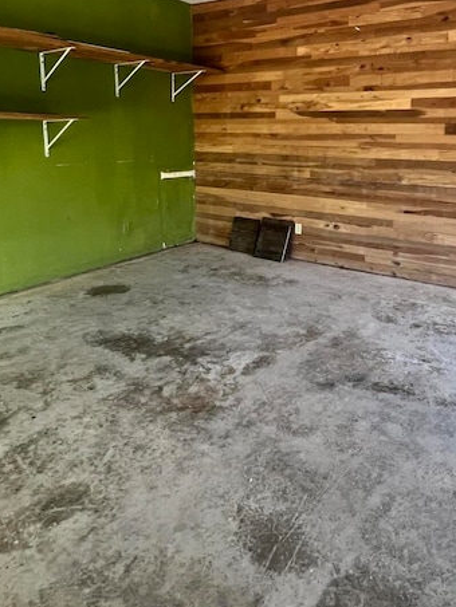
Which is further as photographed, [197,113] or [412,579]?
[197,113]

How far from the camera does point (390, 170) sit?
405 cm

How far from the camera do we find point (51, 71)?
3.73 meters

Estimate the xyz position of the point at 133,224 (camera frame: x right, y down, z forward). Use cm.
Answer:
(-93, -82, 484)

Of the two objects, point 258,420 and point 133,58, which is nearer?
point 258,420

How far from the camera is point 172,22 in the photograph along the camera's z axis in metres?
4.61

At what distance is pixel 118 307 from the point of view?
3714mm

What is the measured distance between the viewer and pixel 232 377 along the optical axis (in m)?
2.72

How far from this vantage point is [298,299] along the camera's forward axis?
3.82 m

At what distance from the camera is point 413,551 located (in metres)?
1.68

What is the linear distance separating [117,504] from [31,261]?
8.83 feet

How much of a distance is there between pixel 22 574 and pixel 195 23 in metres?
4.92

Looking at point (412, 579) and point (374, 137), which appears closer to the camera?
point (412, 579)

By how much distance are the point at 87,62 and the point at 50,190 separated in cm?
117

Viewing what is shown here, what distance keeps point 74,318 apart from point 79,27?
2.43 metres

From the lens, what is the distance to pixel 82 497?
196 cm

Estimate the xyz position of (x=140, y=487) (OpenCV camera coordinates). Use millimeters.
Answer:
(-313, 641, 2001)

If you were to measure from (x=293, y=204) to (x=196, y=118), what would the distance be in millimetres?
1511

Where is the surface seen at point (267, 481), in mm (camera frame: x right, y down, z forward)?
(157, 636, 1993)

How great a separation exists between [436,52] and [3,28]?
3169 mm

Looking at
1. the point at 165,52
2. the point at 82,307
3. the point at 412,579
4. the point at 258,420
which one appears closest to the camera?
the point at 412,579

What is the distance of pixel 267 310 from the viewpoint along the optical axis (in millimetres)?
3622

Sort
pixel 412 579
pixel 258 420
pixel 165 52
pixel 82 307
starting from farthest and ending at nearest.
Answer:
pixel 165 52 → pixel 82 307 → pixel 258 420 → pixel 412 579
